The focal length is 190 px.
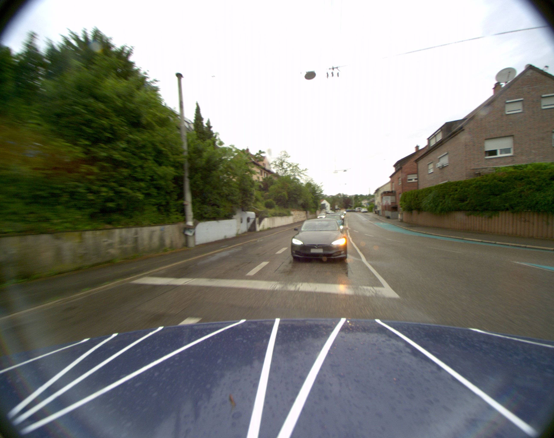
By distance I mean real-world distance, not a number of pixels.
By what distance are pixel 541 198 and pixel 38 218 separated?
22.7m

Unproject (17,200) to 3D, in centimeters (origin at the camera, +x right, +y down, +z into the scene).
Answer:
(-709, -56, 529)

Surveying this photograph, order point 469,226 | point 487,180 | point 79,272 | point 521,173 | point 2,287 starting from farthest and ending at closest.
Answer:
1. point 469,226
2. point 487,180
3. point 521,173
4. point 79,272
5. point 2,287

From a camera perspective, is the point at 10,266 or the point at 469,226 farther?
the point at 469,226

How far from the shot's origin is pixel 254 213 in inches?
883

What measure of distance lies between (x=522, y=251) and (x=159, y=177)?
57.8 ft

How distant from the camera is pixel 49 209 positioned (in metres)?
6.05

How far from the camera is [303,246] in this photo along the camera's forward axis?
22.6 ft

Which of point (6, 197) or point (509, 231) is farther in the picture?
point (509, 231)

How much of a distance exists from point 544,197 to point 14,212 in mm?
23012

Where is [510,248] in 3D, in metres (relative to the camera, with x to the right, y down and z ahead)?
(11.95, 1.41, 10.00)

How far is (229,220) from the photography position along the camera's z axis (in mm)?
15369

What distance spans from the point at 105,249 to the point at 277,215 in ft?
70.2

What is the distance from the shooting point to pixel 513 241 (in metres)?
11.7

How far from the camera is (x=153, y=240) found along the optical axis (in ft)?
29.1

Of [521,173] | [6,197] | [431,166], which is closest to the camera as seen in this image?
[6,197]

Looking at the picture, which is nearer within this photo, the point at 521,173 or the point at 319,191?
the point at 521,173

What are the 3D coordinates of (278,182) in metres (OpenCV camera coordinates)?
(0.04, -7.39, 36.80)

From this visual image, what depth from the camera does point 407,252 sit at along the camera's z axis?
29.0 feet

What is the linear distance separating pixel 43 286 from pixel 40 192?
3.00m

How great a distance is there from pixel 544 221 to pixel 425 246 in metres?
7.84

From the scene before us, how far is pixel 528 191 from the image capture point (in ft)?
38.1

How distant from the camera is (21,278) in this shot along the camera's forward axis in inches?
200
